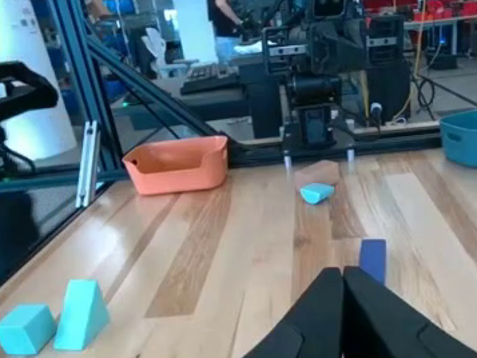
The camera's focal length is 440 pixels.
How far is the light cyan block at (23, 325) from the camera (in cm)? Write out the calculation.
Real size ≈ 4.1 cm
Edges: (10, 311), (42, 347)
Size in pixels = √((42 − 10)² + (347 − 311)²) = 48 px
Depth = focal length × real size / size in pixels = 440 × 4.1 / 48 = 37.6 cm
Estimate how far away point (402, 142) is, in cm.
74.5
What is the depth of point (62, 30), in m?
0.66
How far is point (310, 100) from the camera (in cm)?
71.0
